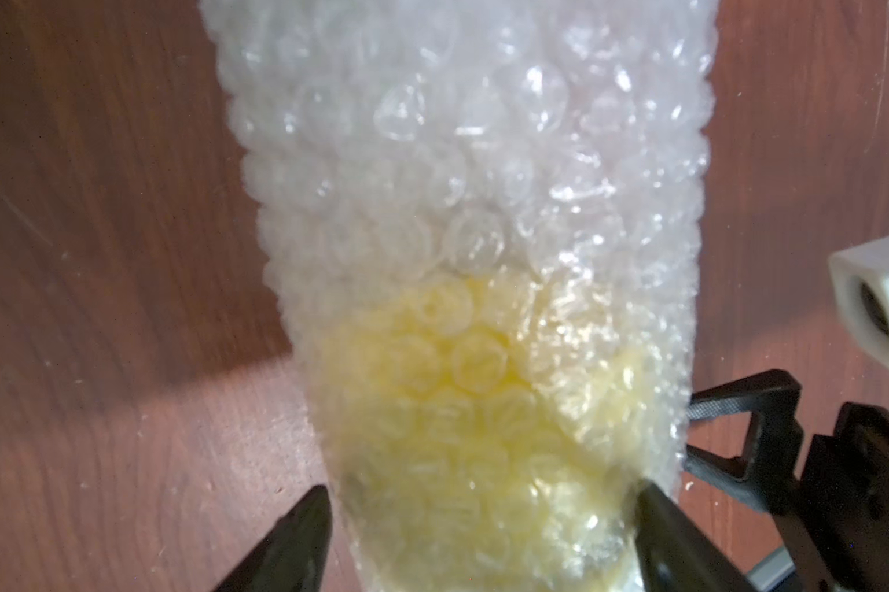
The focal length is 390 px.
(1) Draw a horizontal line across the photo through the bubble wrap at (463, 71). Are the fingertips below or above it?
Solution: below
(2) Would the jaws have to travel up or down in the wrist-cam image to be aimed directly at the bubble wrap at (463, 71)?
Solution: up
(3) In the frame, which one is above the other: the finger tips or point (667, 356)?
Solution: point (667, 356)
